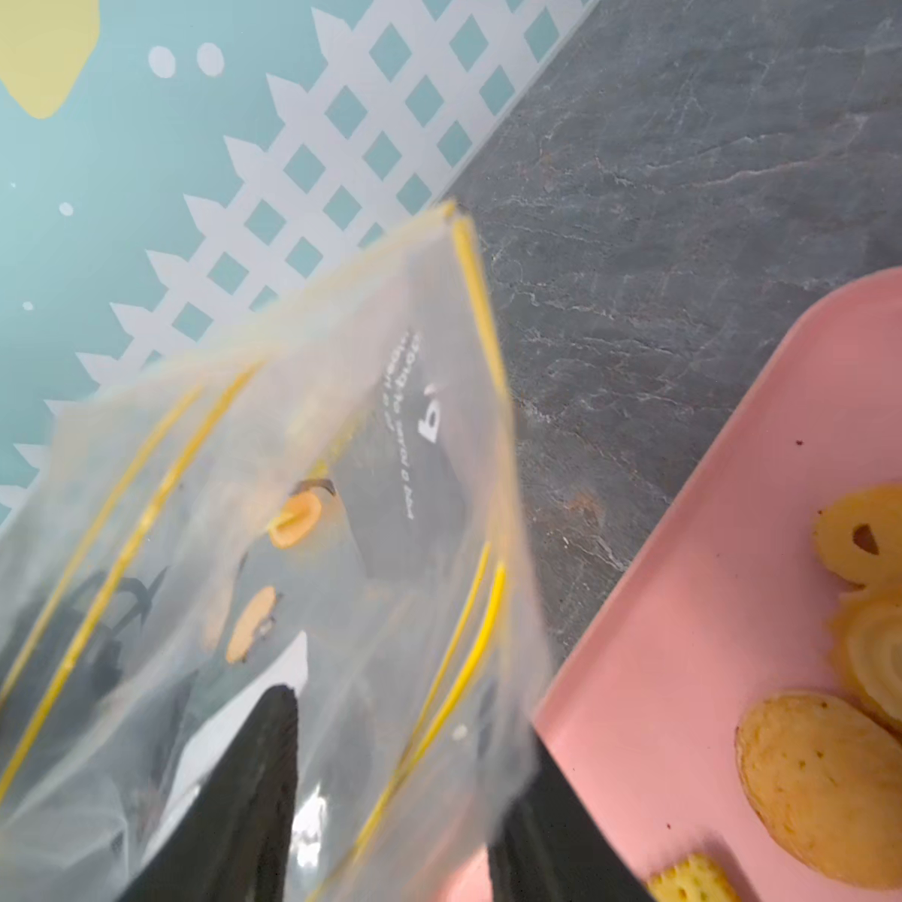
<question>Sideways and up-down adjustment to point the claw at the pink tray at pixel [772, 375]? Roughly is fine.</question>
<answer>right by 143 mm; up by 22 mm</answer>
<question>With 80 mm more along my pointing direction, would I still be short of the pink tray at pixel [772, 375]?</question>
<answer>yep</answer>
